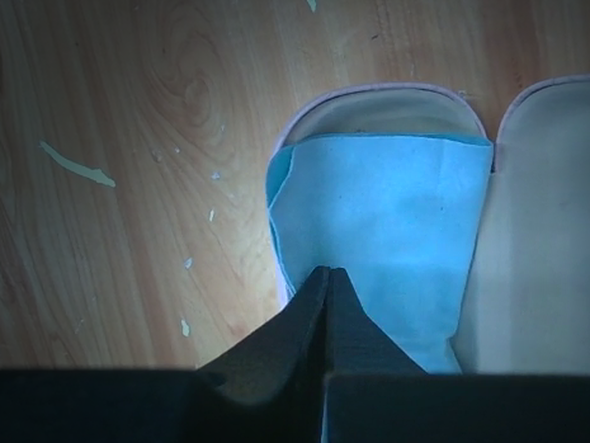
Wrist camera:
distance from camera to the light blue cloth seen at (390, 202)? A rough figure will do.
~15 cm

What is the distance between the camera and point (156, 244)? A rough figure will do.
~20 cm

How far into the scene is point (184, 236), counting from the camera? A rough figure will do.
~20 cm

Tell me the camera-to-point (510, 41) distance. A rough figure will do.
~14 cm

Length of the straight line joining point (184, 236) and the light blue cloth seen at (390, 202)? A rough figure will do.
~8 cm

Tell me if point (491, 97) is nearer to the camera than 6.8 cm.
no

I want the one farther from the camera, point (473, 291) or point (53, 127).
point (53, 127)

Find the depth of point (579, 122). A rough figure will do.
~13 cm

